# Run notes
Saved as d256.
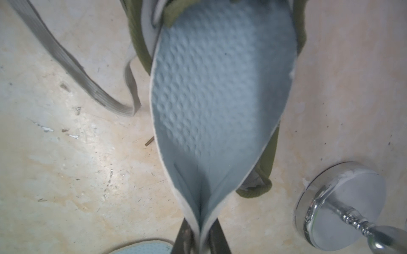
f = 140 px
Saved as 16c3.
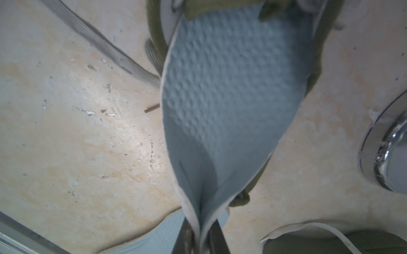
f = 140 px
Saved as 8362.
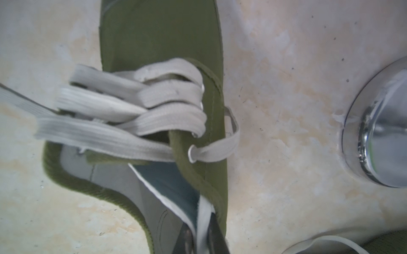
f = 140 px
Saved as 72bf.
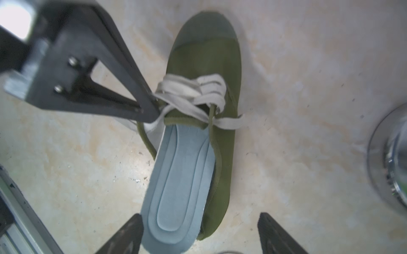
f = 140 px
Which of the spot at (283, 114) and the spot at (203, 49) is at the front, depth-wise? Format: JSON {"result": "spot at (203, 49)"}
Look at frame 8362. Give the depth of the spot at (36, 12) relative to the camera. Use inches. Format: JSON {"result_in": 5.2}
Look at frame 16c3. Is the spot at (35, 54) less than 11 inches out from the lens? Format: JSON {"result": true}
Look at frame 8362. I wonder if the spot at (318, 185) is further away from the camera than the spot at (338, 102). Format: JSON {"result": true}
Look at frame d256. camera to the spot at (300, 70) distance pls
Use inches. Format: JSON {"result_in": 6.6}
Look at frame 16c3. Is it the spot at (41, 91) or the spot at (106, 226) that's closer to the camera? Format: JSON {"result": "spot at (41, 91)"}
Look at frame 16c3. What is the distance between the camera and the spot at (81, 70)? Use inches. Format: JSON {"result_in": 5.4}
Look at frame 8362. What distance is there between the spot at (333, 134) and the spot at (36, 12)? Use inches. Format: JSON {"result_in": 13.1}
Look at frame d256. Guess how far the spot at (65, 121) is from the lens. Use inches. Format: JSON {"result_in": 5.5}
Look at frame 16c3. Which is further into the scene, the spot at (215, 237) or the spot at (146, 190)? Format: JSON {"result": "spot at (146, 190)"}
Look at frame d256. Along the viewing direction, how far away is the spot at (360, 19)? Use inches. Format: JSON {"result_in": 6.4}
